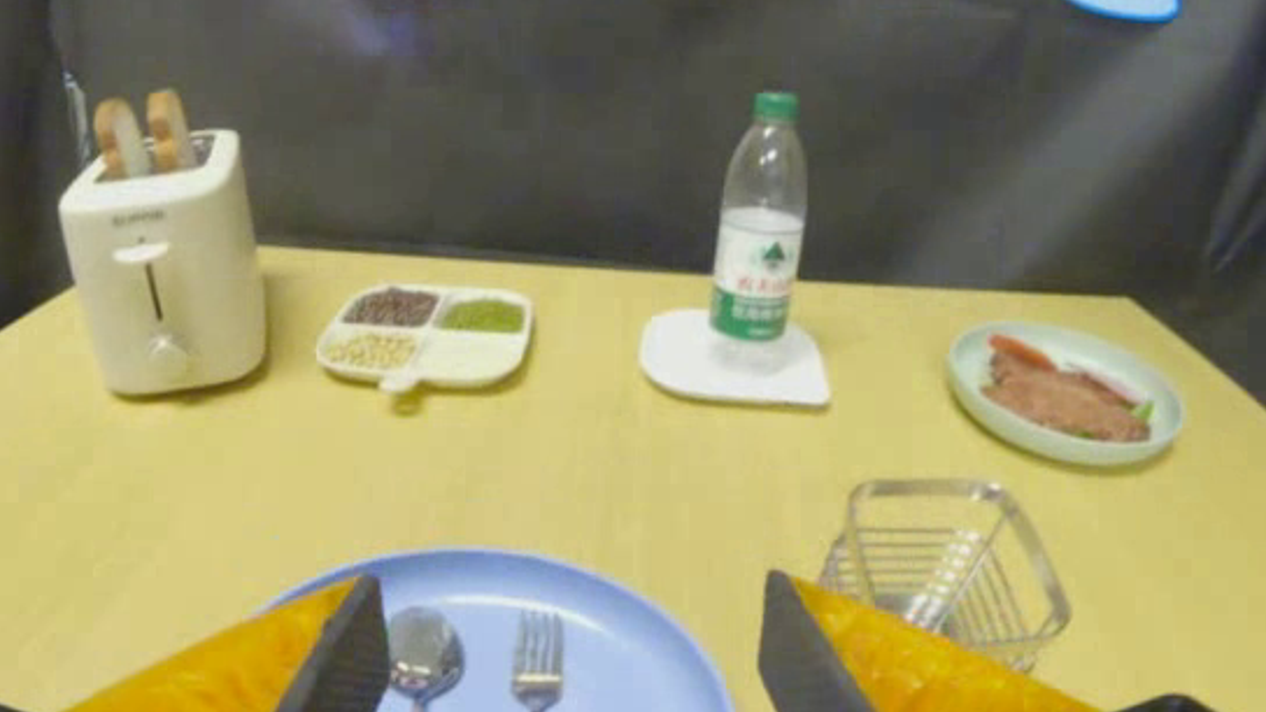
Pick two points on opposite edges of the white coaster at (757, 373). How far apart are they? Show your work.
True span ≈ 14.7 cm
Edge pixels: (641, 346), (825, 372)
Span in pixels = √((825 - 641)² + (372 - 346)²) = 186 px
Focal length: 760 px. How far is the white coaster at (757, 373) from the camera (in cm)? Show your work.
Depth = focal length · true span / span in pixels = 760 · 14.7 / 186 = 60.1 cm
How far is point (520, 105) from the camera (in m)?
0.781
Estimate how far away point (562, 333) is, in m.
0.633
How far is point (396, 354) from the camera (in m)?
0.550
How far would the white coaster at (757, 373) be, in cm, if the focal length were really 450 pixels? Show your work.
Depth = focal length · true span / span in pixels = 450 · 14.7 / 186 = 35.6 cm
